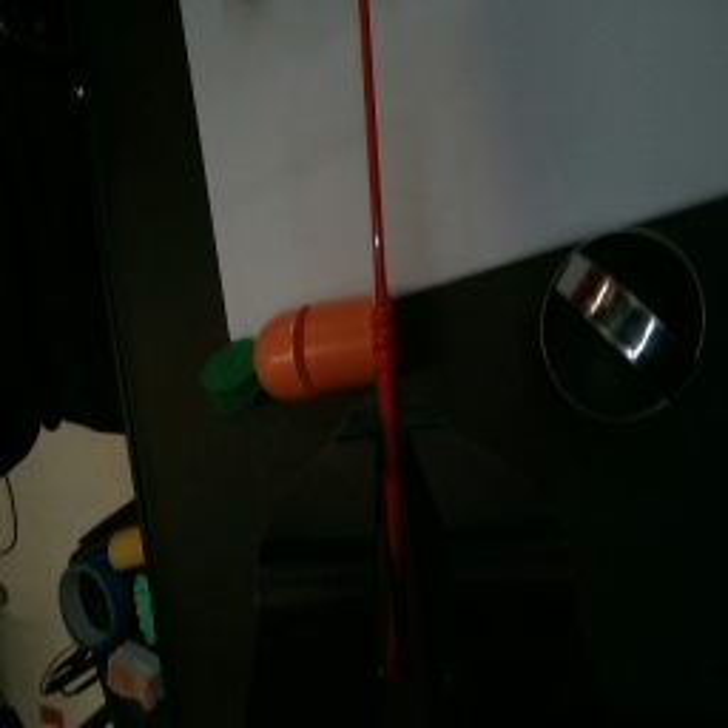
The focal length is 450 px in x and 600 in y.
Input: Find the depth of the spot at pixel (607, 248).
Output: 18.5 centimeters
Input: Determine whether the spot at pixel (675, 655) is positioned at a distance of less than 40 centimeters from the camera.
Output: yep
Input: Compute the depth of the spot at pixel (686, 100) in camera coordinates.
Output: 17.4 centimeters
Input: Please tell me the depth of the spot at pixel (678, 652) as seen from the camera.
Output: 18.5 centimeters
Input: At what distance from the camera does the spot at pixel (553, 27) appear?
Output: 19.0 centimeters
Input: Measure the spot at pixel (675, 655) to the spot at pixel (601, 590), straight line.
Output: 3.3 centimeters
